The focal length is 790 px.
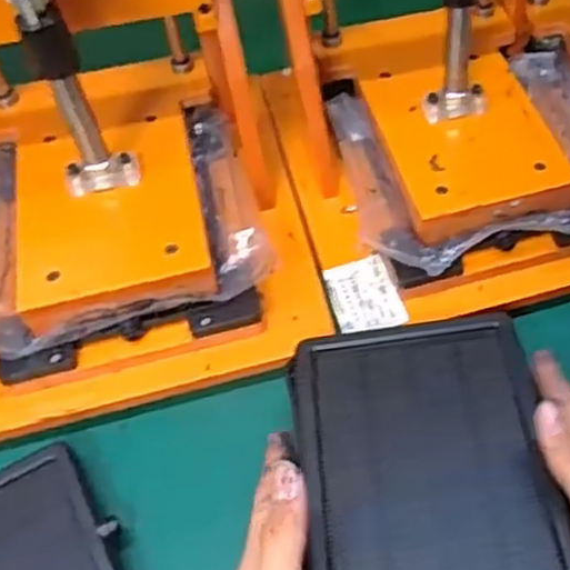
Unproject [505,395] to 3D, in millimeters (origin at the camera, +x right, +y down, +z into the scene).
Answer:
(111, 56, 386)

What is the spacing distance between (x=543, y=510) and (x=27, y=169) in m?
0.364

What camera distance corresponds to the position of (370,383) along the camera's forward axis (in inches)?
15.83

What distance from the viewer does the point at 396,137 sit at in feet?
1.616

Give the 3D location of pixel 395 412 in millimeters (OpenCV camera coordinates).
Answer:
(55, 64, 390)

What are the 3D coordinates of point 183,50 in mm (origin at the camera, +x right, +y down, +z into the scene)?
(-66, -159, 547)

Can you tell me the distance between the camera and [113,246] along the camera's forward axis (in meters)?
0.475

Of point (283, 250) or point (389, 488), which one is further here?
point (283, 250)

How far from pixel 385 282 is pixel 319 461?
141mm

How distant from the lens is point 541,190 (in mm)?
454

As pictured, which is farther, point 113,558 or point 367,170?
point 367,170

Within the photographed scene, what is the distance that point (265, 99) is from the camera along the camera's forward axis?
1.947ft

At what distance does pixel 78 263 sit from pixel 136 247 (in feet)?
0.107

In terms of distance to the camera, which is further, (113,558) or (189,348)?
(189,348)

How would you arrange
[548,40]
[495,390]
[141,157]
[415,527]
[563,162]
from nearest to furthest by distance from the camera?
1. [415,527]
2. [495,390]
3. [563,162]
4. [141,157]
5. [548,40]

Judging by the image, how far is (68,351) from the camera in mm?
455

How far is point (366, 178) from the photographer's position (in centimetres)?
51.9

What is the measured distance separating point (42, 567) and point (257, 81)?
36.5 cm

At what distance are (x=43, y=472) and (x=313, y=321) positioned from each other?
0.163m

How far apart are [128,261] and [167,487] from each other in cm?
13.0

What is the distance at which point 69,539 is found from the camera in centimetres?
41.8

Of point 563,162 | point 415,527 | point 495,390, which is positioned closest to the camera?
point 415,527

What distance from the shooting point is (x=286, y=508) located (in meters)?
0.315
